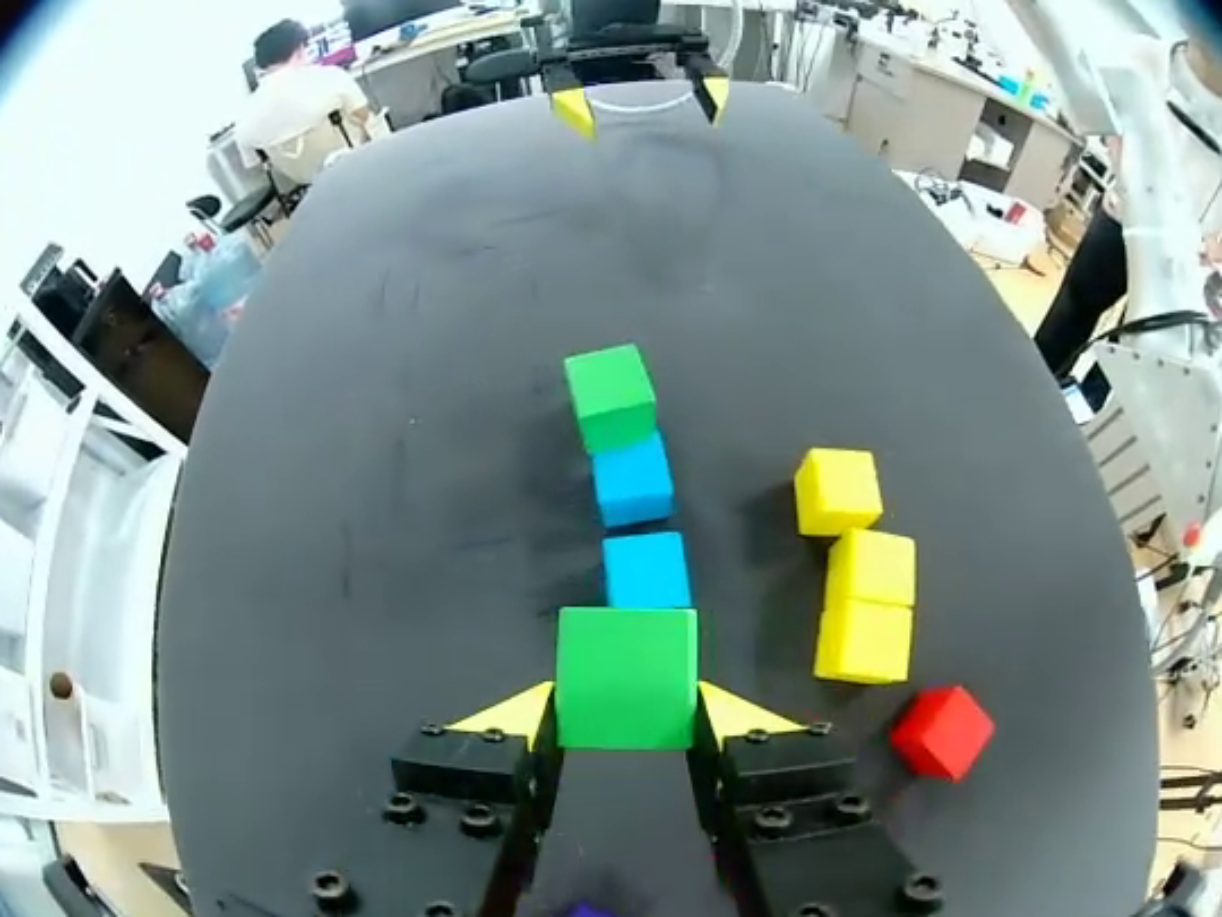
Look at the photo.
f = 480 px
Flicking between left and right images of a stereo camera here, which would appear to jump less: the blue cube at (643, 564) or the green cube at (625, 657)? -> The blue cube.
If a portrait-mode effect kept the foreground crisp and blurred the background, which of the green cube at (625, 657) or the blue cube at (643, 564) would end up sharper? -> The green cube.
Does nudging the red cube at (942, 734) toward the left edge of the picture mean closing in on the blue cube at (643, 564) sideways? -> Yes.
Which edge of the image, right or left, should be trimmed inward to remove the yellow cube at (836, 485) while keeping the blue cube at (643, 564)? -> Right.
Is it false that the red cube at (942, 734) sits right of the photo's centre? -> No.
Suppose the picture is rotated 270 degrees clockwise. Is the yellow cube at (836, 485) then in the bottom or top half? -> Top.
